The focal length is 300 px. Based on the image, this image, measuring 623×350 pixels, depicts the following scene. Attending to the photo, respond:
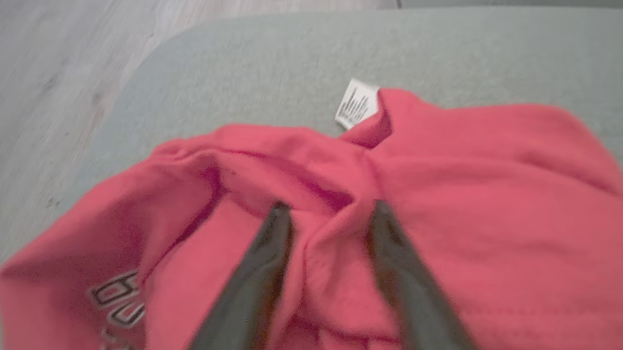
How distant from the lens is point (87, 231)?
9.6cm

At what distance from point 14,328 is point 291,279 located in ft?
0.246

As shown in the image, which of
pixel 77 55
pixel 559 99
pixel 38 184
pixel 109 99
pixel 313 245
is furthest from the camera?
pixel 77 55

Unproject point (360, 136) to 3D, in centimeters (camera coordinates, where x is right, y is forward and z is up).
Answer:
(2.3, 14.2, 1.8)

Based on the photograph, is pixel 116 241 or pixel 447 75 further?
pixel 447 75

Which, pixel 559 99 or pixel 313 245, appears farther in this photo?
pixel 559 99

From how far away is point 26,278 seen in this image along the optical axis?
8.8cm

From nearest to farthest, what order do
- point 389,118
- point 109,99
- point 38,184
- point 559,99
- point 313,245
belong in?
point 313,245 < point 389,118 < point 559,99 < point 38,184 < point 109,99

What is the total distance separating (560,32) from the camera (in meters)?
0.232

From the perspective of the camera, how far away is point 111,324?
98 mm

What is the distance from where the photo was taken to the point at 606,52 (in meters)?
0.213

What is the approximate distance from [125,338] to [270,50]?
8.64 inches

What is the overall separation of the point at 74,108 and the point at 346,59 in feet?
2.785

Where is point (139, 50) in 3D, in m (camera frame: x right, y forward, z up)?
(-0.485, 0.888, 0.354)

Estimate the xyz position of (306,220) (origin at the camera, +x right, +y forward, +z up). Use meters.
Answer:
(-0.001, 0.098, -0.015)

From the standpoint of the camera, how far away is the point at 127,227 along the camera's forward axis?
105mm

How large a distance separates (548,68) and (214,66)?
25.5cm

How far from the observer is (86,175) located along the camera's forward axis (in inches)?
8.49

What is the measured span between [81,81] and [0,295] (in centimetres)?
97.3

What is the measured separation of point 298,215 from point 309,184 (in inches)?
0.55

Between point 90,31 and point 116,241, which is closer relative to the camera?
point 116,241

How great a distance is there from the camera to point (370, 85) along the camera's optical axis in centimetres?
21.0

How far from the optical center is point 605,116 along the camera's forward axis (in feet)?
0.581
